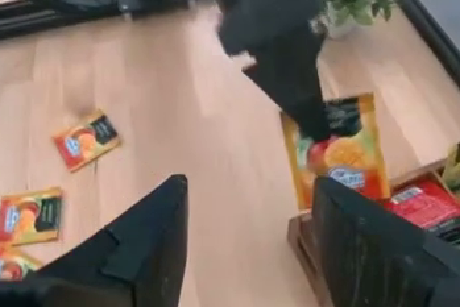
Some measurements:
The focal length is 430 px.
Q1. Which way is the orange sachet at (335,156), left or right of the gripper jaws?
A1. right

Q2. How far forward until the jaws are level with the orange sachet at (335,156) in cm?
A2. 18.6

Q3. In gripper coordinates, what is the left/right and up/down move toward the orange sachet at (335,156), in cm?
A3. 7.7 right; 6.9 down

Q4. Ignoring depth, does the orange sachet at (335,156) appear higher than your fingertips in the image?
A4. yes

